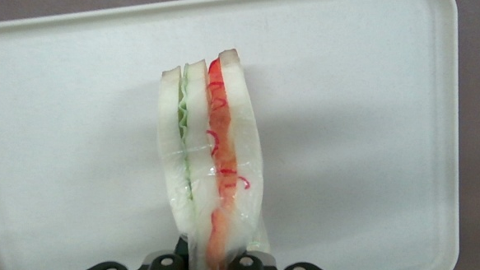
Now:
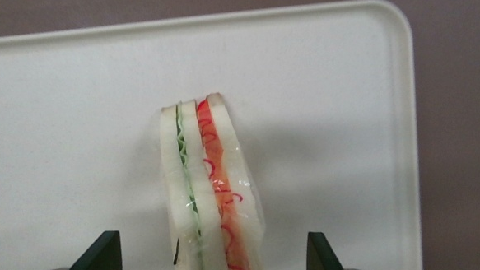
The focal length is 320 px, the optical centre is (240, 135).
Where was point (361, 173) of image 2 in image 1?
[400, 152]
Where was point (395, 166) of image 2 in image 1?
[434, 145]
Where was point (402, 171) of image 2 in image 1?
[441, 150]
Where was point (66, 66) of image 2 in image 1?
[108, 45]
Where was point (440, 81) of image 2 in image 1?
out of view
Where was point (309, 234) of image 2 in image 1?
on the gripper
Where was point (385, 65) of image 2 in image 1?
[428, 42]
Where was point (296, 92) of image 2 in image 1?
[338, 71]
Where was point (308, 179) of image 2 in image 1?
[347, 158]
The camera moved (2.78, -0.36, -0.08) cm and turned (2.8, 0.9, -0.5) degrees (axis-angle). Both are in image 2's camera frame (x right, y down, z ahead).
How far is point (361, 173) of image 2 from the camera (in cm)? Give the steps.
Match in image 1: (400, 152)
Lens distortion: small
Corrected for the turn = (400, 152) rotated by (-2.8, -0.9, 0.5) degrees = (394, 169)
Parallax in x = 394 − 361 = 33 px
Pixels from centre = 394 − 240 = 154 px
Depth = (focal length × move right − pixels from centre × move ahead) / parallax = (320 × 2.78 − 154 × (-0.08)) / 33 = (889.6 − (-12.32)) / 33 = 901.92 / 33 = 27.3 cm
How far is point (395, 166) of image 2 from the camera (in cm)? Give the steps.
Match in image 1: (434, 145)
Lens distortion: small
Corrected for the turn = (434, 145) rotated by (-2.8, -0.9, 0.5) degrees = (428, 162)
Parallax in x = 428 − 395 = 33 px
Pixels from centre = 428 − 240 = 188 px
Depth = (focal length × move right − pixels from centre × move ahead) / parallax = (320 × 2.78 − 188 × (-0.08)) / 33 = (889.6 − (-15.04)) / 33 = 904.64 / 33 = 27.4 cm
